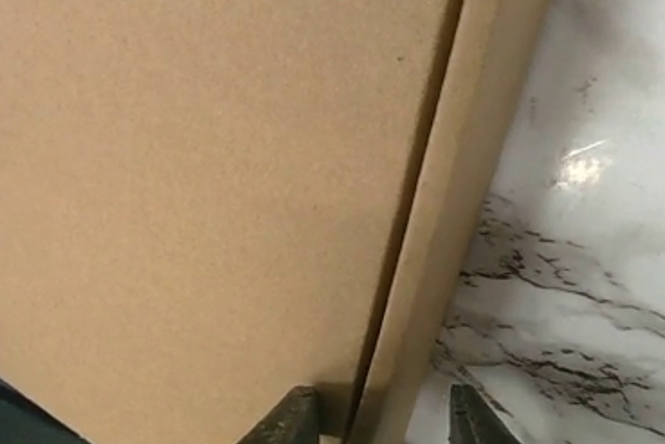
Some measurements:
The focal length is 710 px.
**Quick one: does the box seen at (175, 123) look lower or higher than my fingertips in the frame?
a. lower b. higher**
b

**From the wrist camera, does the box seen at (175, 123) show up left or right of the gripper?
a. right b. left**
b

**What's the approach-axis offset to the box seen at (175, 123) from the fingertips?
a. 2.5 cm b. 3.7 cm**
b

